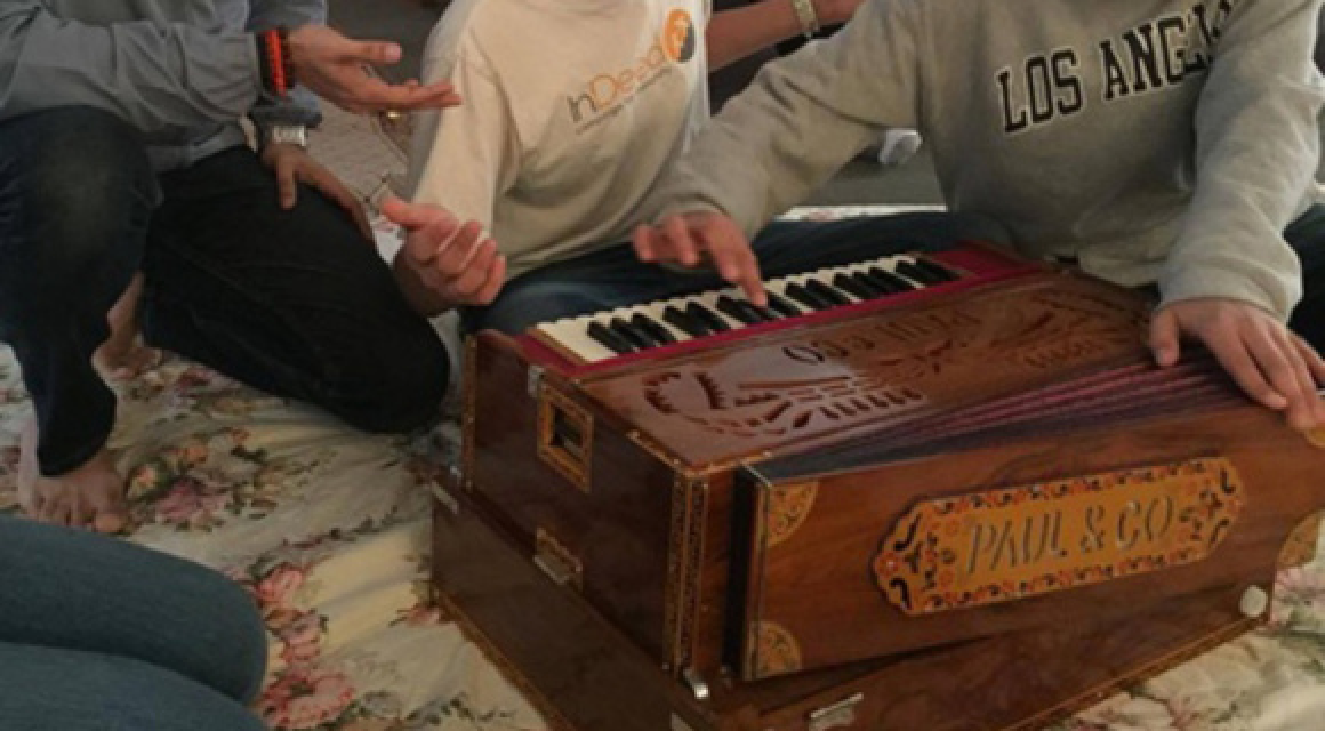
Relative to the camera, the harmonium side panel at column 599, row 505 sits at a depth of 1647 millimetres.
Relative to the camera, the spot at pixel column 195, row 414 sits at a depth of 2196 millimetres.
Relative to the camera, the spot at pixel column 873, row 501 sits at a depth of 1562 millimetres.
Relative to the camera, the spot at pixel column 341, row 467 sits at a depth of 2095 millimetres.
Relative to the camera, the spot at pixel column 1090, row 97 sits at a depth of 1970 millimetres.
